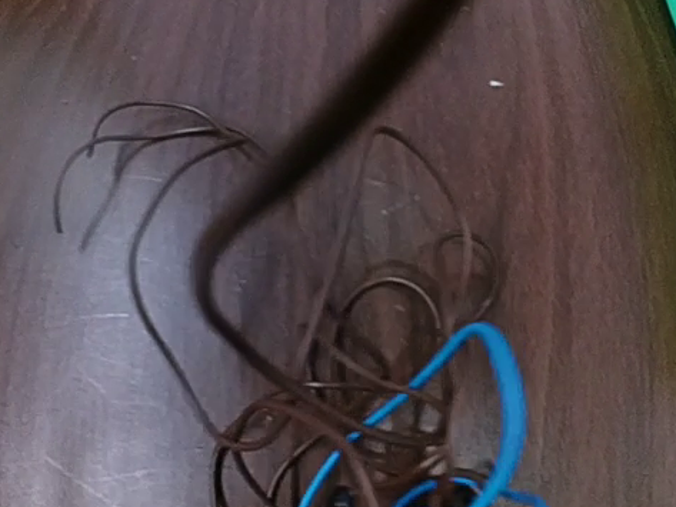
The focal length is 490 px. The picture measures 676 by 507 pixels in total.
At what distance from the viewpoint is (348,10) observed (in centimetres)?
17.0

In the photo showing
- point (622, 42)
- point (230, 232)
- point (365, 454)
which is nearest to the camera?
point (365, 454)

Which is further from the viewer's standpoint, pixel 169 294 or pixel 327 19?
pixel 327 19

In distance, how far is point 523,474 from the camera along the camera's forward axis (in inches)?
4.64

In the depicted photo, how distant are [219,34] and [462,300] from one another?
0.13m

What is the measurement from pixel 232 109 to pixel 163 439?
105 mm

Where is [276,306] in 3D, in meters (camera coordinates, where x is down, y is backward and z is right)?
(0.015, -0.134, -0.017)

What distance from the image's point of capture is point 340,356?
13.0 centimetres

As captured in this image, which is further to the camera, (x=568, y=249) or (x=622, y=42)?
(x=622, y=42)

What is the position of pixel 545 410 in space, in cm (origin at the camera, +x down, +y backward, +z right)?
(4.5, -12.3, 5.8)

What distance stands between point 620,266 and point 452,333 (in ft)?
0.20

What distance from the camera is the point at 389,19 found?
0.551 ft

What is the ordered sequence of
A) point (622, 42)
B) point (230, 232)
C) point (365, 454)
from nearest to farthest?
point (365, 454) < point (230, 232) < point (622, 42)

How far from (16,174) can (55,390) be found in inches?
3.13

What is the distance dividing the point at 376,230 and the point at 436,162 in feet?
0.10

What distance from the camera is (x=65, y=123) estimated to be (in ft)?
0.51

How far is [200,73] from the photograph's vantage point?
161 mm

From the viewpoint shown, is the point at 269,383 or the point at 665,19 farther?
the point at 665,19

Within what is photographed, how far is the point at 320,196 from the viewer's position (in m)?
0.14

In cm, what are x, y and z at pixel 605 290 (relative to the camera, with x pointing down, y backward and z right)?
(1.2, -13.4, 8.2)

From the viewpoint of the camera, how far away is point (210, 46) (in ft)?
0.54

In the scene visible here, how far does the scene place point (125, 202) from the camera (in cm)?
14.5

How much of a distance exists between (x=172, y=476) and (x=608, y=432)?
12.5 cm
